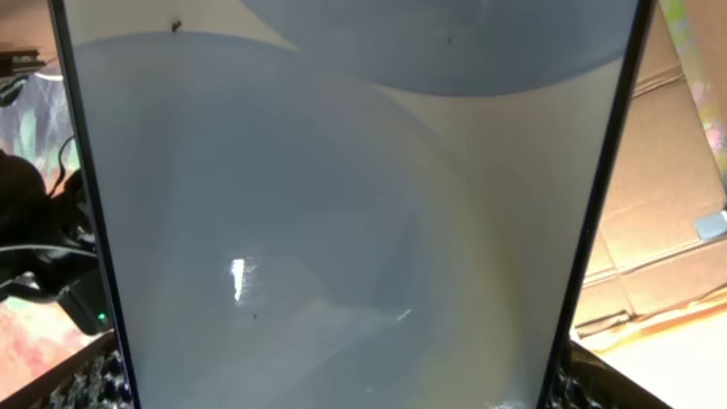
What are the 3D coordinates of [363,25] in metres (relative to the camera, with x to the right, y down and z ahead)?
(0.000, -0.022, 0.061)

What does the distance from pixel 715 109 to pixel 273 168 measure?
3.144 ft

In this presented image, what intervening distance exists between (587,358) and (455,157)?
0.042m

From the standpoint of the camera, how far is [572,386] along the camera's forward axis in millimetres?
84

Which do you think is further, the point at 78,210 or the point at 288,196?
the point at 78,210

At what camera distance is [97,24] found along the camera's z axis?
0.201ft

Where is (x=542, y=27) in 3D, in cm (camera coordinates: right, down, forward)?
(2.2, -2.2, 6.2)

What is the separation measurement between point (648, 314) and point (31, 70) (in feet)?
3.540

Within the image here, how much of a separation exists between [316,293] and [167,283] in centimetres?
2.3

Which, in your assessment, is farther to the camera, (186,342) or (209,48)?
(186,342)

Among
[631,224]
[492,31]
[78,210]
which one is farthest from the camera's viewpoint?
[631,224]

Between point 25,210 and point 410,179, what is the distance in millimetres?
468

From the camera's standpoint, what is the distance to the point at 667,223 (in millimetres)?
930

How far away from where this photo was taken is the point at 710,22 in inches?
27.65

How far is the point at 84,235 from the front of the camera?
42.1cm

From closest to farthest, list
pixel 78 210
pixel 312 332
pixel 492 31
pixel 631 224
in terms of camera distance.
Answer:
1. pixel 492 31
2. pixel 312 332
3. pixel 78 210
4. pixel 631 224

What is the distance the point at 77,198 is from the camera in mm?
411

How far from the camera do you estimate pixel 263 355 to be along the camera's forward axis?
8.5 cm

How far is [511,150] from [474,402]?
46 millimetres

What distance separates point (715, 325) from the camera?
98.2 cm

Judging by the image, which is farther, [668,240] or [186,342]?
[668,240]

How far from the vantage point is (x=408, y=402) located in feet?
0.292

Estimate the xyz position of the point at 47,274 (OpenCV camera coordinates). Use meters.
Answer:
(-0.278, 0.061, 0.436)
